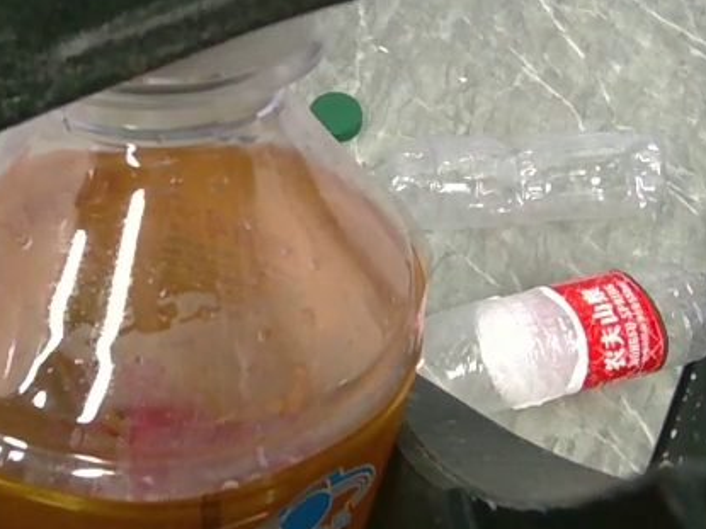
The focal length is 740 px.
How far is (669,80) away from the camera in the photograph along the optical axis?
0.605m

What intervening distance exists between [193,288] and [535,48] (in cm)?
58.7

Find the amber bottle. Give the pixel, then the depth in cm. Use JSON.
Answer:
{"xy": [164, 385], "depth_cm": 6.7}

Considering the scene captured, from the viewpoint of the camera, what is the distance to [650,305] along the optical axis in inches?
17.76

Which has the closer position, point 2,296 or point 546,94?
point 2,296

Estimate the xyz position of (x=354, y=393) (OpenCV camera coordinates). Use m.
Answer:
(0.000, 0.013, 0.077)

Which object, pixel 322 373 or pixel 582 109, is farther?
pixel 582 109

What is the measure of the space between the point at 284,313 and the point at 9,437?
0.029m

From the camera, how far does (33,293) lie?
0.068 meters

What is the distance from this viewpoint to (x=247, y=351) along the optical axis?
71 mm

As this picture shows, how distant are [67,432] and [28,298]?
0.54 inches

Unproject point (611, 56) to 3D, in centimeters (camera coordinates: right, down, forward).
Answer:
(20.0, -16.5, 61.1)

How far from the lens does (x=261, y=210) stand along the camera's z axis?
76 millimetres

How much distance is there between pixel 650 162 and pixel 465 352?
0.176 meters

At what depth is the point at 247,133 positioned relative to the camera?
77 mm

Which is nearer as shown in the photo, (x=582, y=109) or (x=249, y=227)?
(x=249, y=227)

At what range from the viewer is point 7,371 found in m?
0.065

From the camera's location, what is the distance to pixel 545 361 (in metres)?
0.447
